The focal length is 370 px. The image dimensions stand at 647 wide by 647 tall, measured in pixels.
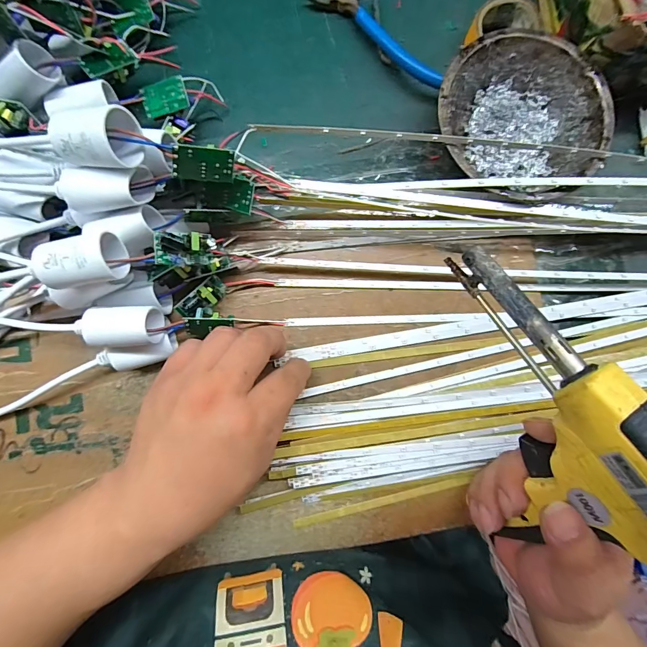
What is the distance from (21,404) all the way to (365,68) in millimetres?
378

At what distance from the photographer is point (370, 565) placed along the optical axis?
26.7 cm

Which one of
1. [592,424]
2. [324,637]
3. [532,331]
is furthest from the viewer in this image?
[324,637]

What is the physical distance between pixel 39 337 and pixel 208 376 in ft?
0.575

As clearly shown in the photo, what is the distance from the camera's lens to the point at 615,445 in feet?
0.539

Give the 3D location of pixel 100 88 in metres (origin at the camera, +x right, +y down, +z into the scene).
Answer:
(-0.156, -0.164, 0.256)

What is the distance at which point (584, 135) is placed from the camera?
282 millimetres

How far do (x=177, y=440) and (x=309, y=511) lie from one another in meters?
0.132

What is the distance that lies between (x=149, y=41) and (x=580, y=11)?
331 millimetres

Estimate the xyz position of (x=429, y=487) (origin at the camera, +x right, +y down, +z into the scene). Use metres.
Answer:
(0.082, 0.126, 0.283)

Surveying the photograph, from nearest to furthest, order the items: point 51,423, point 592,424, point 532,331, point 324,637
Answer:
1. point 592,424
2. point 532,331
3. point 324,637
4. point 51,423

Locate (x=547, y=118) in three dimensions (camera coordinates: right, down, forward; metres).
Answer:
(0.182, -0.166, 0.298)

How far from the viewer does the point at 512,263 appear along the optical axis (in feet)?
0.978

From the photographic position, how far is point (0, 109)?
9.54 inches

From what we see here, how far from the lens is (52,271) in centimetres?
20.8

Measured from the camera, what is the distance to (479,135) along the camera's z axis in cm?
29.6

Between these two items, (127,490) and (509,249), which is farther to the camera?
(509,249)

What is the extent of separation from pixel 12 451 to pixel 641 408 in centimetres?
39.8

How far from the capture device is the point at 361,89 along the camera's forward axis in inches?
12.11

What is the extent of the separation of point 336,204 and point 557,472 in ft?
0.755

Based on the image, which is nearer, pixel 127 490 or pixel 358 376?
pixel 127 490

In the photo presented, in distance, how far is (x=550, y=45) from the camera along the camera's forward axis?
272 millimetres

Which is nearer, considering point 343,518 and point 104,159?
point 104,159
